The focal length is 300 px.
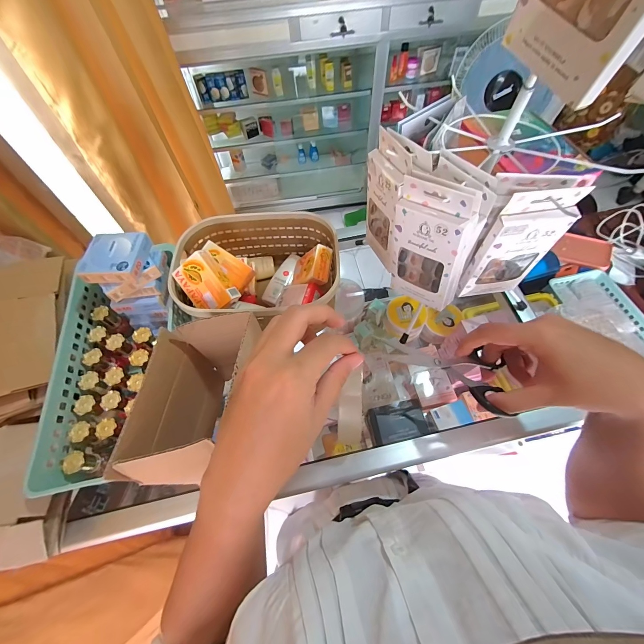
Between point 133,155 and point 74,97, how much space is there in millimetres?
187

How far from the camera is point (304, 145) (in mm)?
1673

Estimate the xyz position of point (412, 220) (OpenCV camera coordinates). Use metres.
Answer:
(0.086, -0.097, 0.289)

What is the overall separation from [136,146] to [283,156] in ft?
3.102

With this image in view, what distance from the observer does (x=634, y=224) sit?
771 mm

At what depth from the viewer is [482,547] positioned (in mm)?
220

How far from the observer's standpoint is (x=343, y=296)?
0.604 meters

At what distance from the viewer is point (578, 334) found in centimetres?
26.0

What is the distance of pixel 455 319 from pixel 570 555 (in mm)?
475

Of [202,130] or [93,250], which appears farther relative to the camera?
[202,130]

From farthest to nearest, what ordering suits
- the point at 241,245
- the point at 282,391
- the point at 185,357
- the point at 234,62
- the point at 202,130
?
the point at 234,62
the point at 202,130
the point at 241,245
the point at 185,357
the point at 282,391

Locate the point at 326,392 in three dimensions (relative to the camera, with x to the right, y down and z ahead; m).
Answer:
(0.003, 0.054, 0.232)

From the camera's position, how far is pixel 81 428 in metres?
0.343

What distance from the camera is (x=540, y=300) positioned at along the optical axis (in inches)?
26.24

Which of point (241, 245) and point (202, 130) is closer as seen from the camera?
point (241, 245)

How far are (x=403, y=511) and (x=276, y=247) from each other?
0.389 meters

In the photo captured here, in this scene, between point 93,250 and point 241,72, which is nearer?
point 93,250

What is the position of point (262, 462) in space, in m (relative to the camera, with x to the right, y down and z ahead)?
(-0.039, 0.092, 0.199)

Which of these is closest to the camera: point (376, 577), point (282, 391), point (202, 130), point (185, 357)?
point (282, 391)

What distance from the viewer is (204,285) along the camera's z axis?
376mm

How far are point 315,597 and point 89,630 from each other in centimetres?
68.0

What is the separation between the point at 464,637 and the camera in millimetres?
184

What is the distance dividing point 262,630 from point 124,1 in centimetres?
131.1
